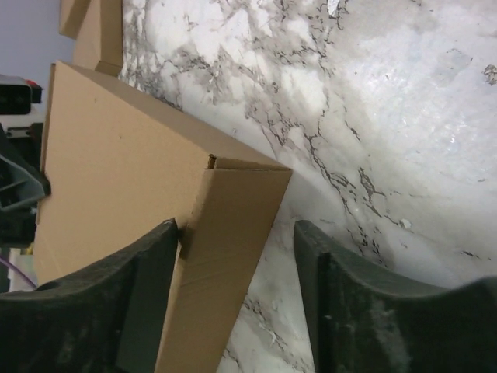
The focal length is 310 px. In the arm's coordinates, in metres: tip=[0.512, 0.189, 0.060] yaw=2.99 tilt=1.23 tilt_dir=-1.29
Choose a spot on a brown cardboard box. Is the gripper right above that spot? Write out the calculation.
Brown cardboard box: at (132, 163)
Spot straight below the gripper: (293, 226)
Gap right in the image ≈ -0.067 m
Gap up in the image ≈ 0.038 m
Image right, in the arm's axes = (cos(yaw), sin(yaw)) = (cos(2.99), sin(2.99)) = (-0.989, 0.151)
Image up, in the arm's axes = (-sin(yaw), cos(yaw)) = (-0.151, -0.989)
Move = gap right · image right + gap up · image up = -0.067 · (-0.989, 0.151) + 0.038 · (-0.151, -0.989) = (0.061, -0.048) m
New position = tip + move = (0.512, 0.189) + (0.061, -0.048) = (0.573, 0.141) m
Length of the move = √(0.061² + (-0.048)²) = 0.078 m
Lined up (within 0.02 m)? 0.078 ≥ 0.02, so no
